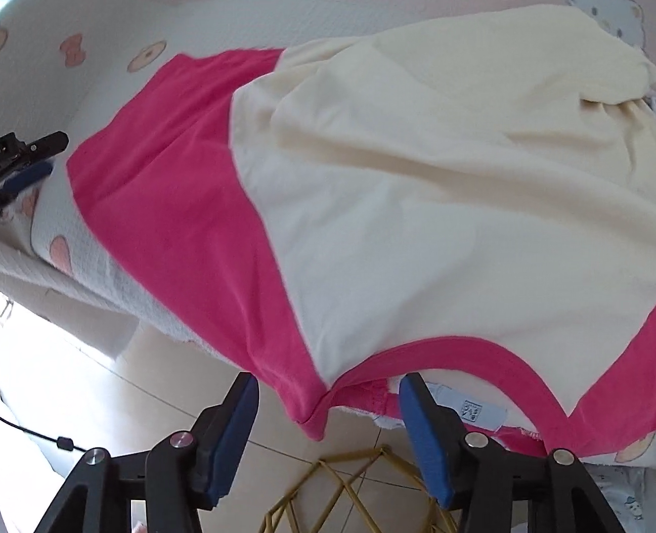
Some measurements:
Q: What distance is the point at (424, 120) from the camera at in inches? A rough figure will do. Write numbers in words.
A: Nine inches
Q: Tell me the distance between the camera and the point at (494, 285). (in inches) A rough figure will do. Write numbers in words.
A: Seven inches
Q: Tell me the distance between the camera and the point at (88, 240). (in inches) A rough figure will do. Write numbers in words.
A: Ten inches
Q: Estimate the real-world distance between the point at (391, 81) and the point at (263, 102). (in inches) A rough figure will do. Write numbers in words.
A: Four inches
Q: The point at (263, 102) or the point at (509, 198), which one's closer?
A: The point at (509, 198)
